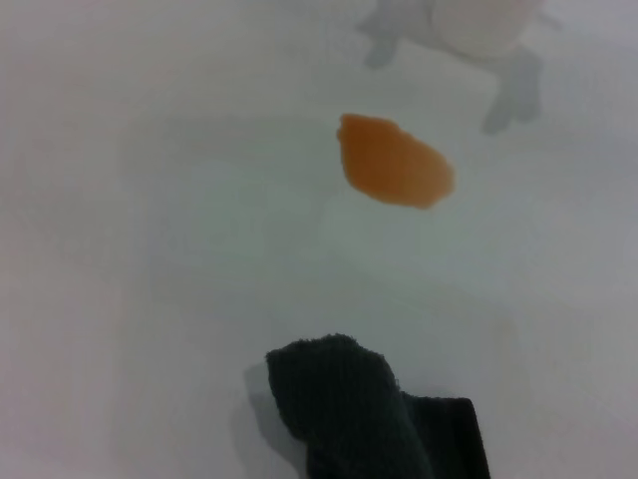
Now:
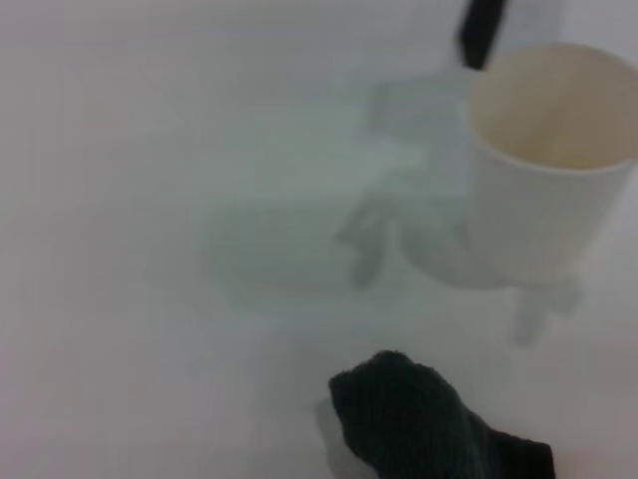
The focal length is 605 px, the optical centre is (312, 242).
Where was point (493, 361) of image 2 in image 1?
[421, 92]
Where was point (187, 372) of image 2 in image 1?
[184, 32]
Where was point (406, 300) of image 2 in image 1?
[368, 39]
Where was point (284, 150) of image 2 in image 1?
out of view
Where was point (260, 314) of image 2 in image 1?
[251, 14]
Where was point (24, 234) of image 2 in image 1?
out of view
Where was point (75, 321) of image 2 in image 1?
out of view
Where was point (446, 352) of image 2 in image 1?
[388, 78]
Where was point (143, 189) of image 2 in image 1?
out of view
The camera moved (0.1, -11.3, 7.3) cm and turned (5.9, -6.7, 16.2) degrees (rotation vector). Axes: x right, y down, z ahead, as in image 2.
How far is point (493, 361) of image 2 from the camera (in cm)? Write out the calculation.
Match in image 1: (421, 92)
Lens distortion: small
Corrected for the turn = (421, 92) rotated by (-5.9, 6.7, -16.2) degrees = (454, 119)
Shift in y = 119 - 361 = -242 px
Pixels from centre = 119 - 242 = -123 px
Depth = (focal length * move down - pixels from centre * move ahead) / shift = (605 * (-11.3) - (-123) * 7.3) / (-242) = (-6836.5 - (-897.9)) / (-242) = -5938.6 / (-242) = 24.5 cm
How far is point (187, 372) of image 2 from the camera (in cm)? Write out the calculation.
Match in image 1: (184, 32)
Lens distortion: small
Corrected for the turn = (184, 32) rotated by (-5.9, 6.7, -16.2) degrees = (216, 134)
Shift in y = 134 - 372 = -238 px
Pixels from centre = 134 - 242 = -108 px
Depth = (focal length * move down - pixels from centre * move ahead) / shift = (605 * (-11.3) - (-108) * 7.3) / (-238) = (-6836.5 - (-788.4)) / (-238) = -6048.1 / (-238) = 25.4 cm
